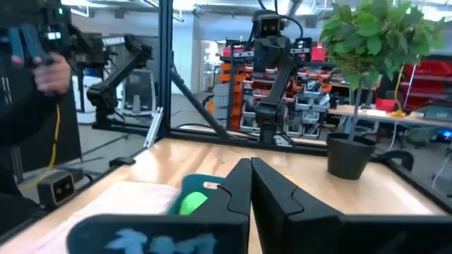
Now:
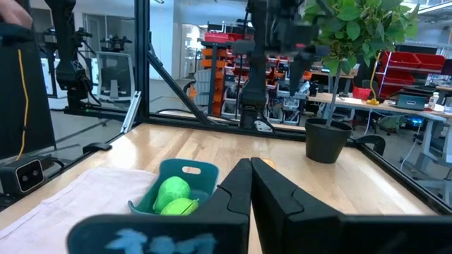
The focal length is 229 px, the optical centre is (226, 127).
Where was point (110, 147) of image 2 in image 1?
[134, 161]
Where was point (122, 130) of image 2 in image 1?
[145, 145]
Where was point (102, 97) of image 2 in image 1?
[125, 112]
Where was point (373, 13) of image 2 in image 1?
[394, 27]
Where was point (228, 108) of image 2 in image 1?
[246, 121]
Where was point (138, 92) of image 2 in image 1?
[160, 108]
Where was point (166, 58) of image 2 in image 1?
[185, 72]
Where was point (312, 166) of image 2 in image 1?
[335, 182]
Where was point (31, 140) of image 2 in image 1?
[61, 152]
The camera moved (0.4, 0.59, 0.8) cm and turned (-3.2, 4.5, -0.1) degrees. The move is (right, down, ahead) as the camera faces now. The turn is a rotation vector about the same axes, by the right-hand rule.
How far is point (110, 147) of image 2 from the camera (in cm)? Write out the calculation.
Same point in image 1: (134, 161)
Lens distortion: small
Without the rotation = (134, 161) rotated by (3.2, -4.5, 0.1) degrees = (113, 149)
Shift in x = 113 - 110 = 3 px, too small to triangulate
Depth ≈ 55.1 cm
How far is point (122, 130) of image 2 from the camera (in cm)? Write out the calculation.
Same point in image 1: (145, 145)
Lens distortion: small
Without the rotation = (145, 145) rotated by (3.2, -4.5, 0.1) degrees = (124, 132)
Shift in x = 124 - 122 = 2 px, too small to triangulate
Depth ≈ 66.3 cm
